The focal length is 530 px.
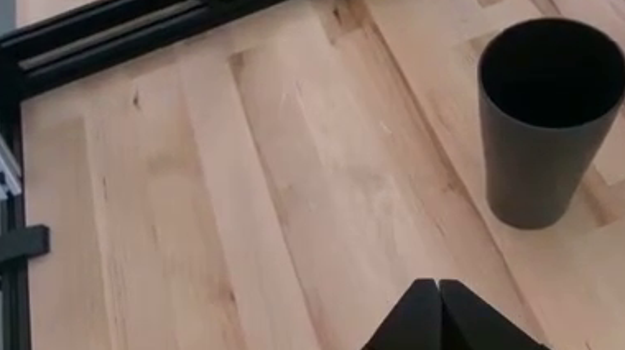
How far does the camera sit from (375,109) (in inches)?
17.53

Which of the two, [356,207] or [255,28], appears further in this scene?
[255,28]

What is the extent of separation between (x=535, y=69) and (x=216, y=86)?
0.965 ft

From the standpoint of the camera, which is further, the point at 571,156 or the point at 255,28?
the point at 255,28

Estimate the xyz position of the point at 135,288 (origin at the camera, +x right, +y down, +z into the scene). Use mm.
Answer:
(-129, 85, 412)

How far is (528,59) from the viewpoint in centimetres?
29.7

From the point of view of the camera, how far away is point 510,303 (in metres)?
0.333

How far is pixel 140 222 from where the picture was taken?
17.44 inches

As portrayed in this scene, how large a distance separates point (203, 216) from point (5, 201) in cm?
18.2

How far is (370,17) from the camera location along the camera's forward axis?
19.80 inches

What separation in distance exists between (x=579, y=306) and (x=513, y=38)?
0.576ft

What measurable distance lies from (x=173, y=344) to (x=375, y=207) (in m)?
0.172

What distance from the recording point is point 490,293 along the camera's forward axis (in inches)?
13.40

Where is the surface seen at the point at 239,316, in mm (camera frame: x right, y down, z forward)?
(-50, 99, 378)

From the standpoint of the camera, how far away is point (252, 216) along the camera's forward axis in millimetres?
419

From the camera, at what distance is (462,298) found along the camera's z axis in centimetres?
9.1
